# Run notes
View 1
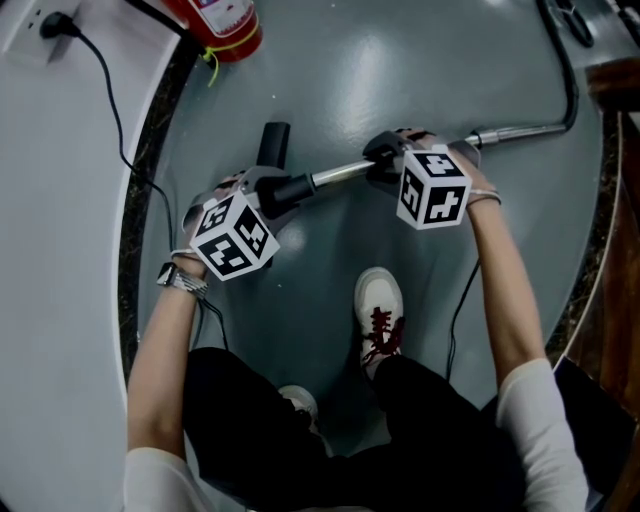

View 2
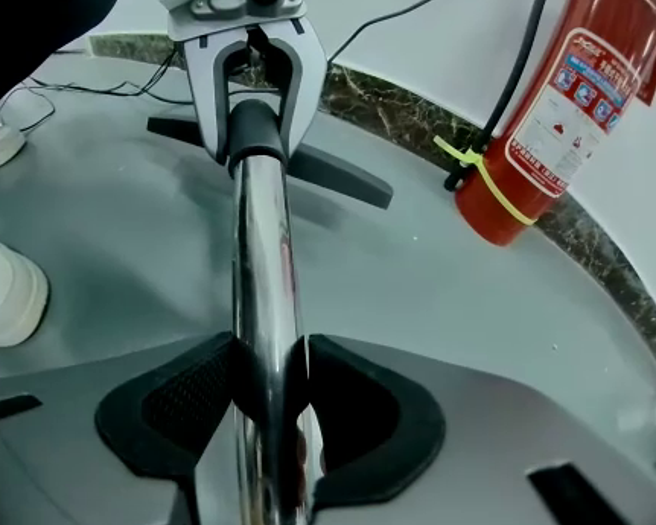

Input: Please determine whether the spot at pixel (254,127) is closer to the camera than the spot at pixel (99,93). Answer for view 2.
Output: yes
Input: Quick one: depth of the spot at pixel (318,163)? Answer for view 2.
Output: 18.2 cm
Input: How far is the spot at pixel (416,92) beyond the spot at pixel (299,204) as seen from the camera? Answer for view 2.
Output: 6.0 cm
